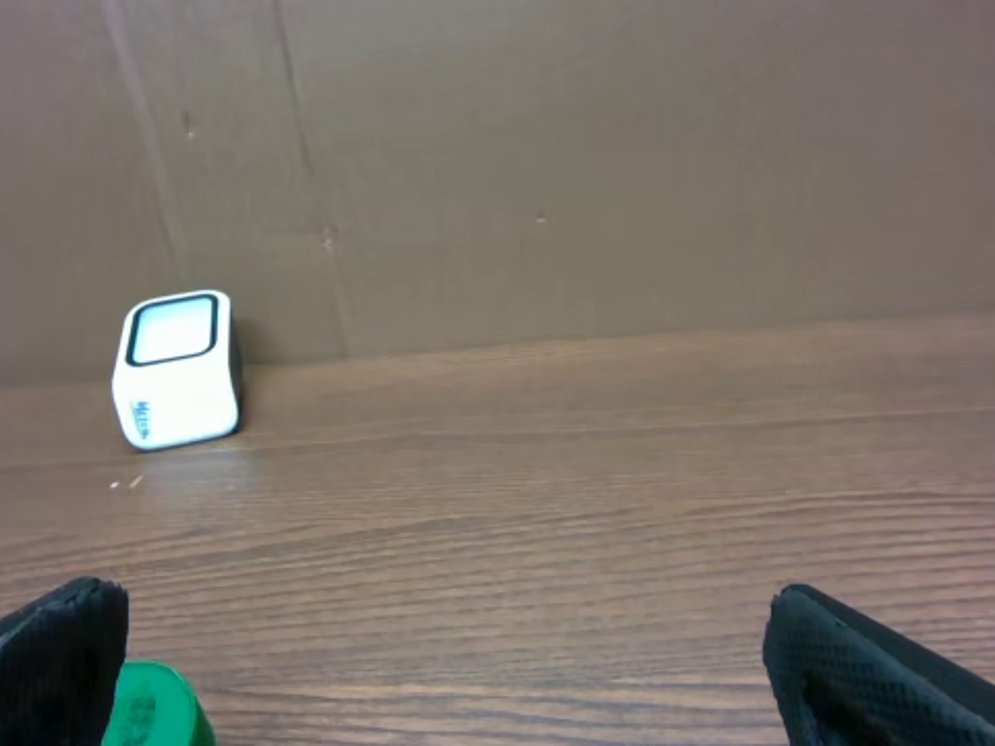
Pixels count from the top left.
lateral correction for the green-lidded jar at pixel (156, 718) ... left
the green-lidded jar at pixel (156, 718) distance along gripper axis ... 0.070 meters
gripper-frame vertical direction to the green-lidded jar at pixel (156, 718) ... down
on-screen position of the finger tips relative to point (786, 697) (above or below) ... above
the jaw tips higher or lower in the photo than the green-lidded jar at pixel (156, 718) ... higher
